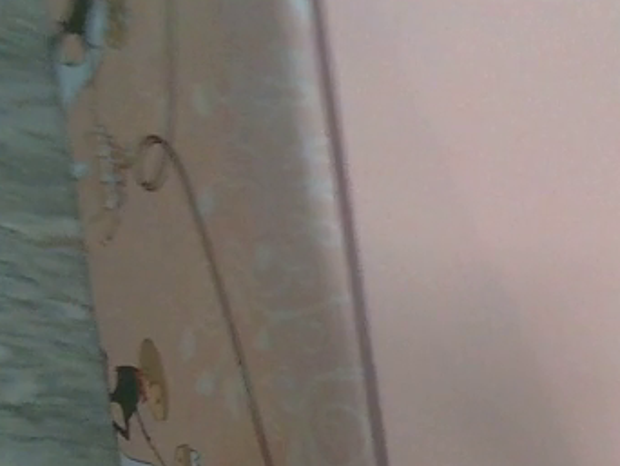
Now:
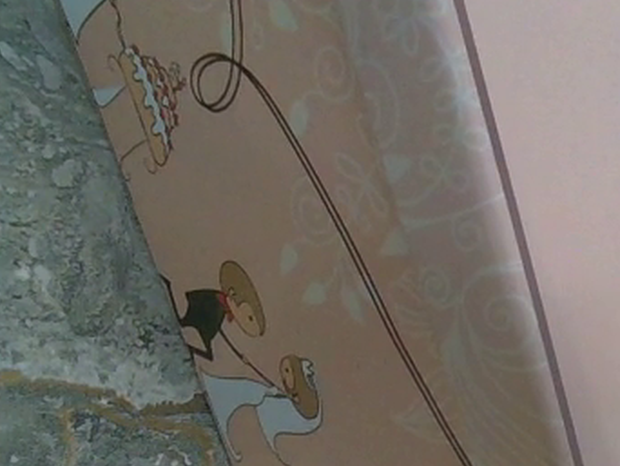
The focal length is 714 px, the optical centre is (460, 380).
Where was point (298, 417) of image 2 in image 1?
moved
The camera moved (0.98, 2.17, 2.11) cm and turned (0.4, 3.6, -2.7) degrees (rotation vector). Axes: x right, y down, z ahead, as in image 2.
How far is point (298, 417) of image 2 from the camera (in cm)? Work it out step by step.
In image 1: it moved, so can't triangulate
Depth ≈ 11.4 cm
